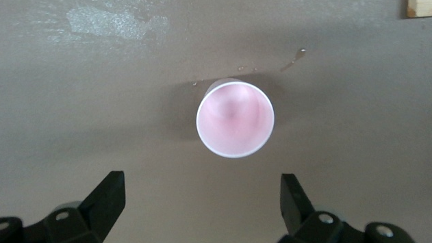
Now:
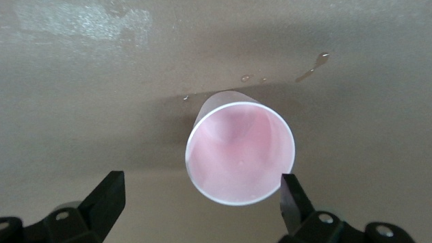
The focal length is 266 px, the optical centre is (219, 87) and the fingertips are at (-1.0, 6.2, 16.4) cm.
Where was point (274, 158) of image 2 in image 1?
[260, 126]
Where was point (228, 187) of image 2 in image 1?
[227, 147]
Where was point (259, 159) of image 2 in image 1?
[250, 127]
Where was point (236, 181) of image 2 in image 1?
[233, 143]
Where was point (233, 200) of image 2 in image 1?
[230, 153]
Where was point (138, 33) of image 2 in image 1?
[159, 34]
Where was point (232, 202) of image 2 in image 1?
[230, 154]
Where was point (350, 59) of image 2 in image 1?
[323, 53]
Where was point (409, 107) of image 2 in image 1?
[371, 91]
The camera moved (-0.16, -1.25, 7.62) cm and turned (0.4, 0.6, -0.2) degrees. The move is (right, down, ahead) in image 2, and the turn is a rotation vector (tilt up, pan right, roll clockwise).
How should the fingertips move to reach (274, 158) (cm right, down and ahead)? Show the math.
Same point in image 1: (260, 126)
Lens distortion: small
With the camera's turn undone = (260, 126) rotated by (-0.4, -0.6, 0.2) degrees = (257, 128)
Disparity in y = 128 - 158 = -30 px
Pixels from centre = 128 - 87 = 41 px
Depth = (focal length × move down - pixels from centre × move ahead) / disparity = (266 × (-1.25) - 41 × 7.62) / (-30) = (-332.5 - 312.42) / (-30) = -644.92 / (-30) = 21.5 cm
Right of the camera = (x - centre x) × depth / focal length = (274 - 219) × 21.5 / 266 = 4.4 cm
Down from the camera = (y - centre y) × depth / focal length = (158 - 87) × 21.5 / 266 = 5.7 cm
From the fingertips = (right, down, depth) - fingertips = (4.4, 5.7, 21.5) - (-1.0, 6.2, 16.4) = (5.4, -0.5, 5.1) cm
Would closing now pinch that exact spot? no
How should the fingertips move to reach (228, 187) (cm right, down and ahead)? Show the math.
Same point in image 1: (227, 147)
Lens distortion: small
With the camera's turn undone = (227, 147) rotated by (-0.4, -0.6, 0.2) degrees = (224, 149)
Disparity in y = 149 - 187 = -38 px
Pixels from centre = 149 - 87 = 62 px
Depth = (focal length × move down - pixels from centre × move ahead) / disparity = (266 × (-1.25) - 62 × 7.62) / (-38) = (-332.5 - 472.44) / (-38) = -804.94 / (-38) = 21.2 cm
Right of the camera = (x - centre x) × depth / focal length = (228 - 219) × 21.2 / 266 = 0.7 cm
Down from the camera = (y - centre y) × depth / focal length = (187 - 87) × 21.2 / 266 = 8.0 cm
From the fingertips = (right, down, depth) - fingertips = (0.7, 8.0, 21.2) - (-1.0, 6.2, 16.4) = (1.7, 1.8, 4.8) cm
Would closing now pinch that exact spot? no
